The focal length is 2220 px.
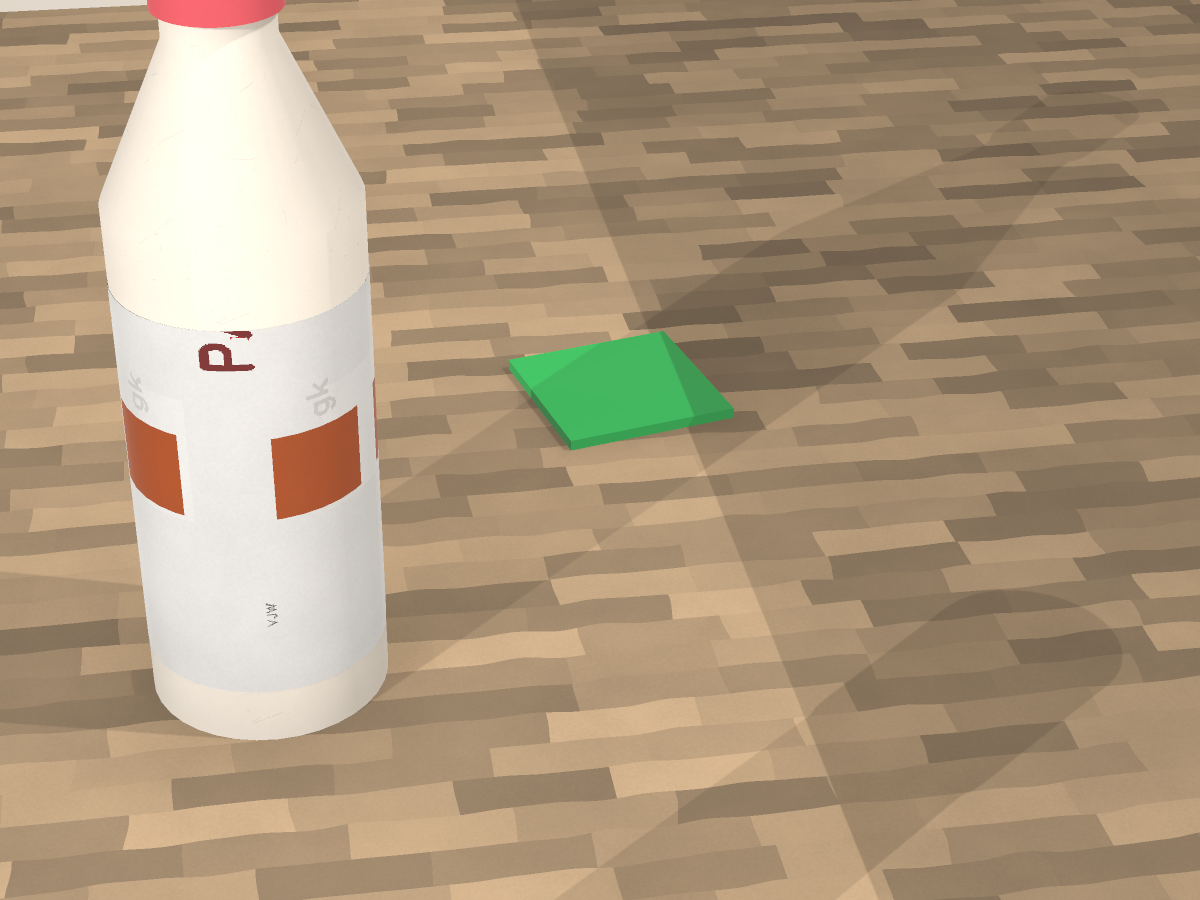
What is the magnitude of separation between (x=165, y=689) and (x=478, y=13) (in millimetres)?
508

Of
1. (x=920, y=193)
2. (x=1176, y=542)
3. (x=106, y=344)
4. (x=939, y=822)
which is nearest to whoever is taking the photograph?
(x=939, y=822)

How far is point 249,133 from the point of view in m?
0.483

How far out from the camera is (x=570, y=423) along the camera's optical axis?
682 millimetres

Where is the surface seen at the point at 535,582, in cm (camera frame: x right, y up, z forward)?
(-1.8, -3.7, 61.5)

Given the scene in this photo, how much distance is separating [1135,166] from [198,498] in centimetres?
47.1

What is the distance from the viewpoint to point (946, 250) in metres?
0.796

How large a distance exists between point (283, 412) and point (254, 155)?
61mm

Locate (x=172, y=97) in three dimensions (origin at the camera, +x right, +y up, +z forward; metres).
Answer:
(-0.093, 0.077, 0.483)

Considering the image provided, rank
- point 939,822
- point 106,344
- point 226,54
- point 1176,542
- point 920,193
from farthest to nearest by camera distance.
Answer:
point 920,193 → point 106,344 → point 1176,542 → point 939,822 → point 226,54

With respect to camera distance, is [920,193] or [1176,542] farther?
[920,193]

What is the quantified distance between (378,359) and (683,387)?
101 mm

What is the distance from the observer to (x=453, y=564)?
2.041ft

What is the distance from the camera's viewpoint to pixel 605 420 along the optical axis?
26.93 inches

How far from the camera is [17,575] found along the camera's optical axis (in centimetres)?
61.5

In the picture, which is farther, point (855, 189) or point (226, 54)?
point (855, 189)

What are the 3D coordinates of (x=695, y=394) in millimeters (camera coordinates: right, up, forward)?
(30, 17, 698)

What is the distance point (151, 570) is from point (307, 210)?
0.107m

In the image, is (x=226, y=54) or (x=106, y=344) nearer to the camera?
(x=226, y=54)

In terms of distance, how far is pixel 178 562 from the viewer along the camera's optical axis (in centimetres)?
53.2

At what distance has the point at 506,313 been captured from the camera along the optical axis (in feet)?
2.464

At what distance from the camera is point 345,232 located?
500 millimetres

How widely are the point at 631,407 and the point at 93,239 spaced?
0.227 meters
